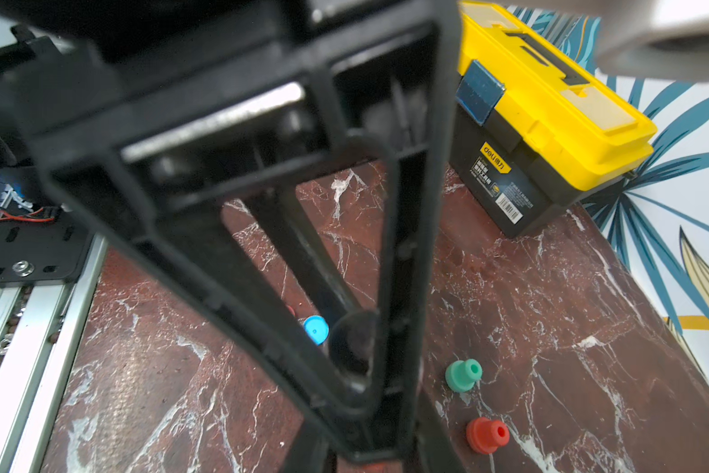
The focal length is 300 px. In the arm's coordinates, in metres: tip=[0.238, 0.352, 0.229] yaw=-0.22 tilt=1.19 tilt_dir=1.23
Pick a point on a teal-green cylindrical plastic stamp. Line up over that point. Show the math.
Teal-green cylindrical plastic stamp: at (464, 371)
Spot straight below the gripper: (290, 450)
Gap right in the image ≈ 0.151 m
Gap up in the image ≈ 0.061 m
Image right, in the arm's axes = (cos(yaw), sin(yaw)) = (cos(-0.22), sin(-0.22)) = (0.976, -0.218)
Image up, in the arm's axes = (-sin(yaw), cos(yaw)) = (0.218, 0.976)
Move = gap right · image right + gap up · image up = 0.151 · (0.976, -0.218) + 0.061 · (0.218, 0.976) = (0.161, 0.027) m
New position = tip + move = (0.238, 0.352) + (0.161, 0.027) = (0.399, 0.379) m
Distance to move = √(0.161² + 0.027²) = 0.163 m
Lined up already (within 0.02 m)? 0.163 ≥ 0.02, so no
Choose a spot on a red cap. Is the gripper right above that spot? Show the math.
Red cap: at (485, 432)
Spot straight below the gripper: (290, 450)
Gap right in the image ≈ 0.167 m
Gap up in the image ≈ 0.016 m
Image right, in the arm's axes = (cos(yaw), sin(yaw)) = (cos(-0.22), sin(-0.22)) = (0.976, -0.218)
Image up, in the arm's axes = (-sin(yaw), cos(yaw)) = (0.218, 0.976)
Move = gap right · image right + gap up · image up = 0.167 · (0.976, -0.218) + 0.016 · (0.218, 0.976) = (0.166, -0.021) m
New position = tip + move = (0.238, 0.352) + (0.166, -0.021) = (0.404, 0.331) m
Distance to move = √(0.166² + (-0.021)²) = 0.167 m
Lined up (within 0.02 m)? 0.167 ≥ 0.02, so no
